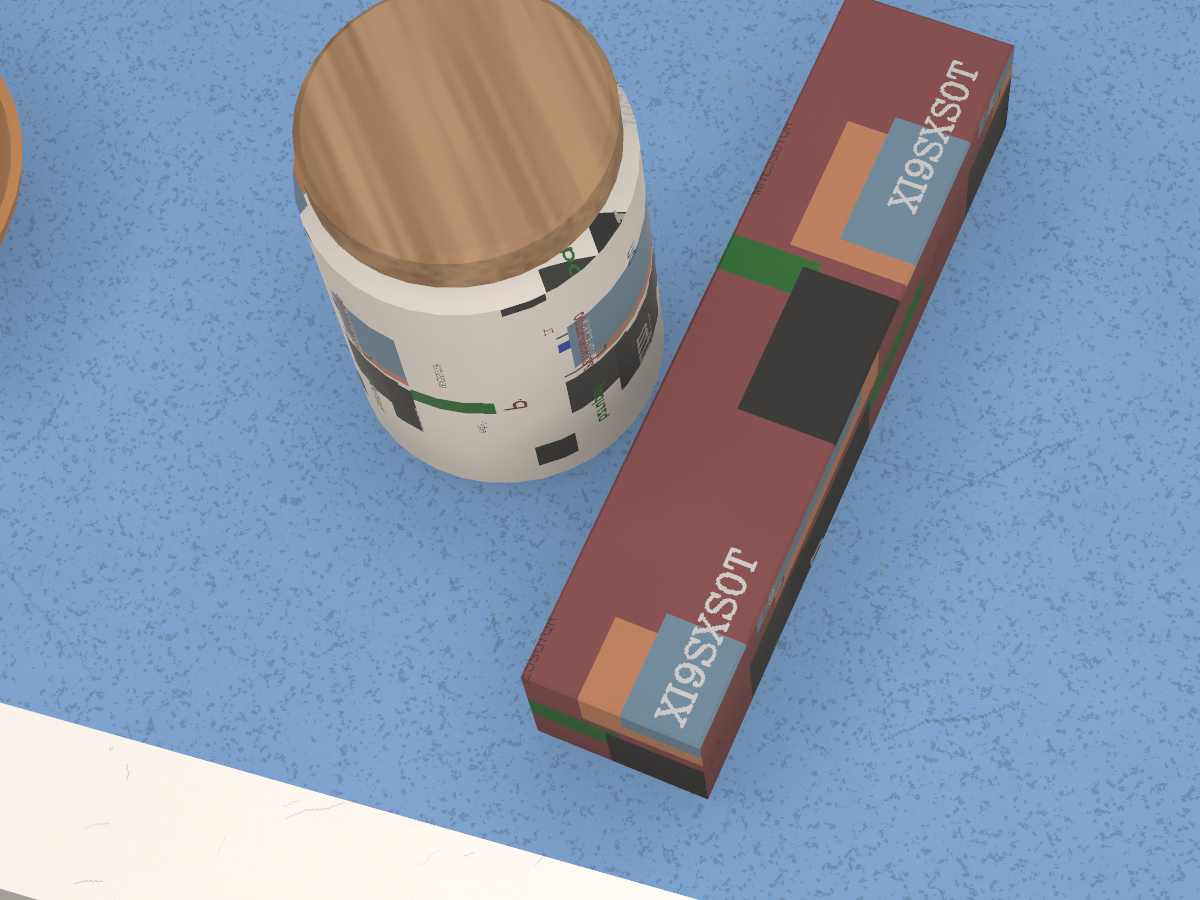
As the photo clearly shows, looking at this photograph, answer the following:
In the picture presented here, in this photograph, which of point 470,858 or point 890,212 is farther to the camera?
point 890,212

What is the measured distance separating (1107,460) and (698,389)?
11.0 cm

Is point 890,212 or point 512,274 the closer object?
point 512,274

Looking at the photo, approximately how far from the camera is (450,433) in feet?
2.171

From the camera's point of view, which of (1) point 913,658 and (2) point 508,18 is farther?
(1) point 913,658

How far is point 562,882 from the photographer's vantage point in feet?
0.948

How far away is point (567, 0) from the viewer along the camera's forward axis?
752 mm

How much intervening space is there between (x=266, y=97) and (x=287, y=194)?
3.2 centimetres

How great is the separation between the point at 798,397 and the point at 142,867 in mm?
374

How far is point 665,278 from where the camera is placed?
0.713m

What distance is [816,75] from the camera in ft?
2.254

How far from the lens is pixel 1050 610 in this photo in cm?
66.5

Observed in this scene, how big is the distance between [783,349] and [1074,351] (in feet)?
0.286

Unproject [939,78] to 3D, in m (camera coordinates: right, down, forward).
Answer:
(0.087, -0.095, 0.684)

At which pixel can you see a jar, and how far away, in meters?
(482,231), 0.586 meters

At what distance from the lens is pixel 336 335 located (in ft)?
2.342

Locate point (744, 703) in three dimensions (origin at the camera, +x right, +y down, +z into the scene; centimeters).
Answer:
(3.5, 6.2, 65.2)

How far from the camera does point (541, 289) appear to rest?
23.63 inches
